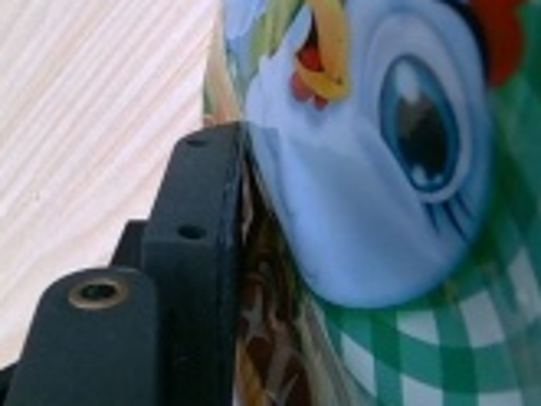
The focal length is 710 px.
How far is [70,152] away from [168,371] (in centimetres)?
17.0

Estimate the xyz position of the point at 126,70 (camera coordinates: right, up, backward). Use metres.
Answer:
(-0.050, 0.046, -0.247)

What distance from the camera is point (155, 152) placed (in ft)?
0.728

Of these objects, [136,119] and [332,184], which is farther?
[136,119]

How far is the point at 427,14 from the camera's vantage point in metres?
0.060

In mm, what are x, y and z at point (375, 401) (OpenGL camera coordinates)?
(11, -21, -75)

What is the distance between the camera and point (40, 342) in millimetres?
70

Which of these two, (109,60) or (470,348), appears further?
(109,60)

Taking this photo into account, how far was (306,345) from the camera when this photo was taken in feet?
0.290

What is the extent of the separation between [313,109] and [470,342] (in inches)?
1.24

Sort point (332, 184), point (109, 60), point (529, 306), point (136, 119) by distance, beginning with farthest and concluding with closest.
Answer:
point (109, 60), point (136, 119), point (332, 184), point (529, 306)

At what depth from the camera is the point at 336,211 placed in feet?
0.255

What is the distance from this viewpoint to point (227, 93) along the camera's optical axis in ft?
0.369

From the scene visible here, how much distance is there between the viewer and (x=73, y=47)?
0.870 ft

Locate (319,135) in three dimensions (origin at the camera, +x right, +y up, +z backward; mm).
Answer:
(6, 8, -80)

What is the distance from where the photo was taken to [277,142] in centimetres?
8.9

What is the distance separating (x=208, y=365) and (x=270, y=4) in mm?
45

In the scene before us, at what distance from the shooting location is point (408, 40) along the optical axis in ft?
0.206

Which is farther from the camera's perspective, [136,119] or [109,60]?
[109,60]

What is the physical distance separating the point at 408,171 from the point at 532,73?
1.8cm

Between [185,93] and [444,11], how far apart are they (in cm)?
17.7

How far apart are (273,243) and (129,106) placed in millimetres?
155

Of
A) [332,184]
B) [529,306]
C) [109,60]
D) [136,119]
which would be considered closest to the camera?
[529,306]
